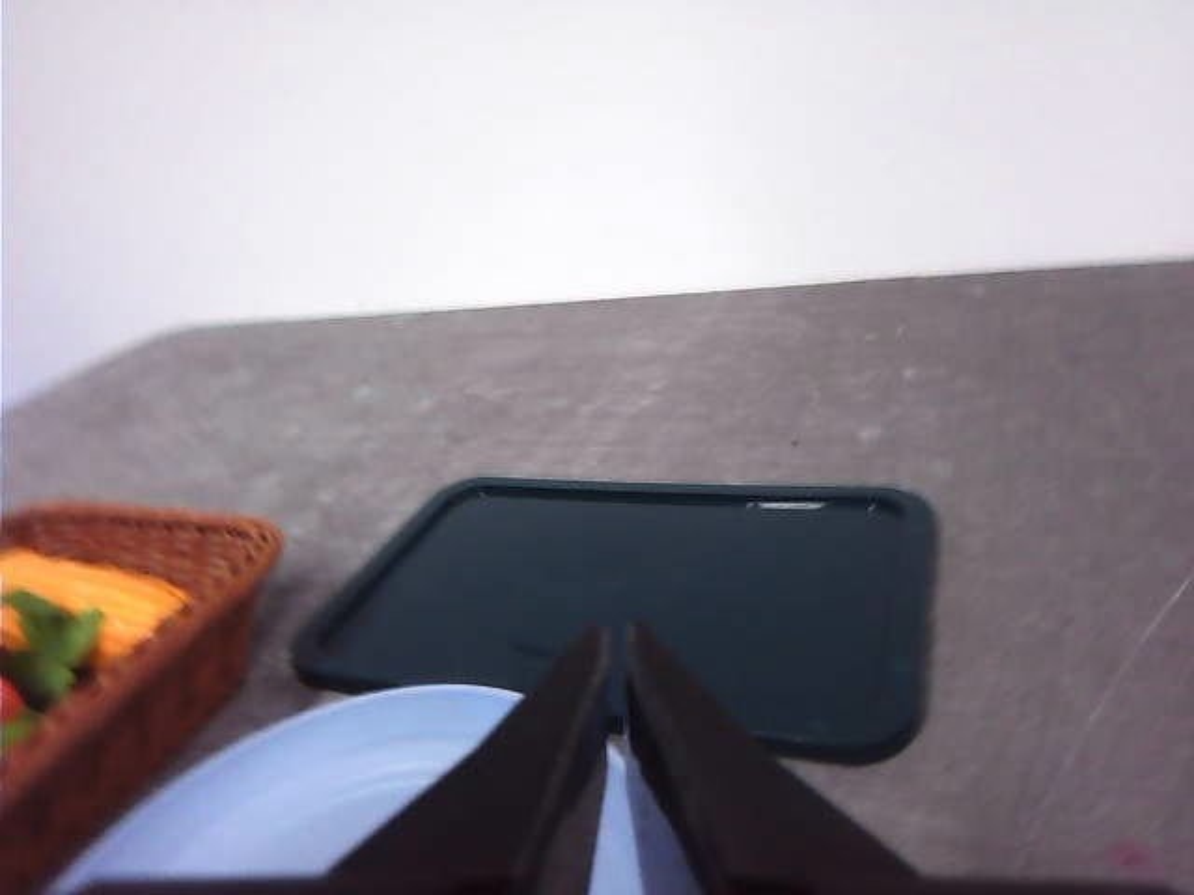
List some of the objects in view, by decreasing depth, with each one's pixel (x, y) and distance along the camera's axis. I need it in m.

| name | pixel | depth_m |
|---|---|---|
| yellow corn | [133, 605] | 0.359 |
| green leafy vegetable | [58, 640] | 0.351 |
| dark green tray | [805, 610] | 0.339 |
| red tomato | [12, 703] | 0.326 |
| brown wicker basket | [94, 750] | 0.295 |

